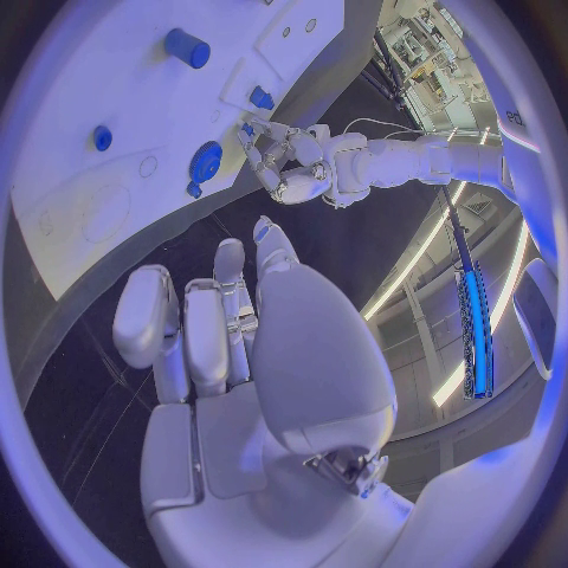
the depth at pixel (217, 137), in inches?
About 7.9 in
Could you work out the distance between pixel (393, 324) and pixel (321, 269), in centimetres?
About 241.8 cm
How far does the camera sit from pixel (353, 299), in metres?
About 1.101 m
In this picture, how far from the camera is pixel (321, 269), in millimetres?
About 1035 mm
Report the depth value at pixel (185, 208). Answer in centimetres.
About 27.1 cm
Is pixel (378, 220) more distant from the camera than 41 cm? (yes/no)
Yes
